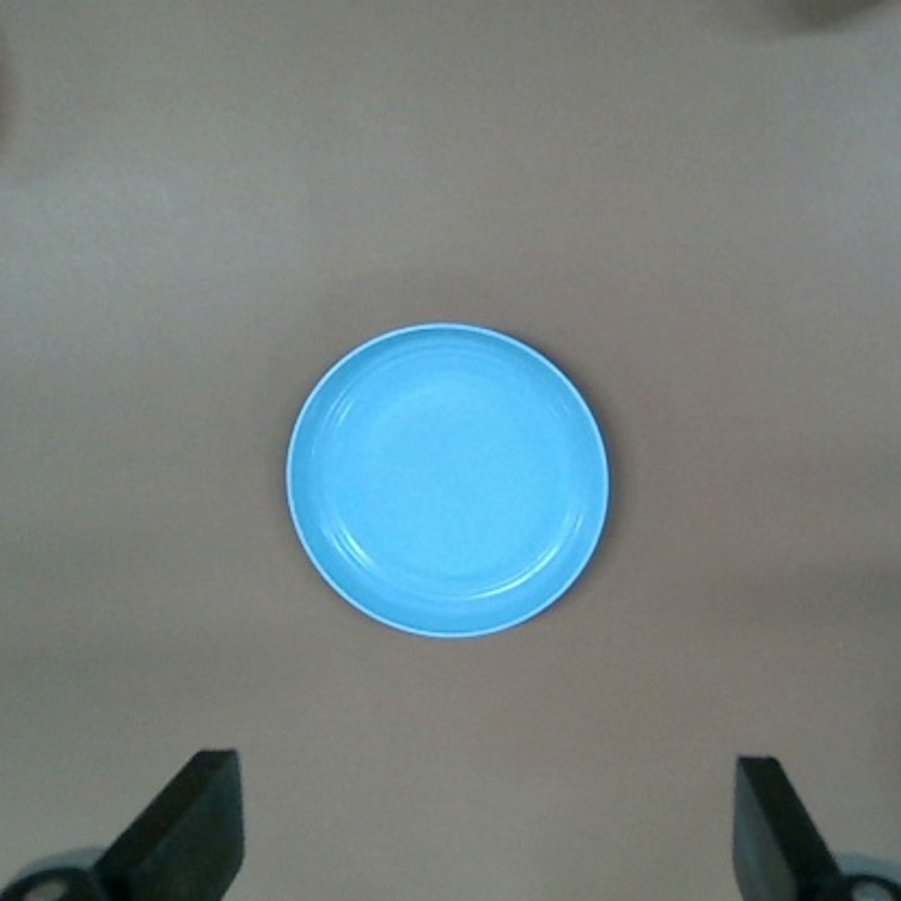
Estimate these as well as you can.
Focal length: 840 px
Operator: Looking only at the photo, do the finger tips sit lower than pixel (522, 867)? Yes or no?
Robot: No.
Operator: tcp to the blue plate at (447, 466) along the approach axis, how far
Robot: About 14.9 inches.
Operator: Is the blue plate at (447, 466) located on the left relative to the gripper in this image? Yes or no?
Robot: Yes.
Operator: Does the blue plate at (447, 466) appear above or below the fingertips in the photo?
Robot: The blue plate at (447, 466) appears above the fingertips in the photo.
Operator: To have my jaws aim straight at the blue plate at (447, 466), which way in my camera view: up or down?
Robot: Up, as the camera sees it.
